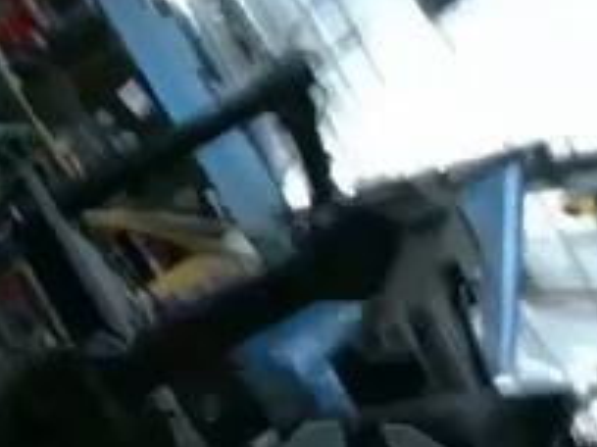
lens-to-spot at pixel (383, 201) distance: 28 in.
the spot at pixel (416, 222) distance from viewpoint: 27 in.
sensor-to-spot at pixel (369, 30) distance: 170 in.
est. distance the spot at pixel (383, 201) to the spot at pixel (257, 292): 5 in.
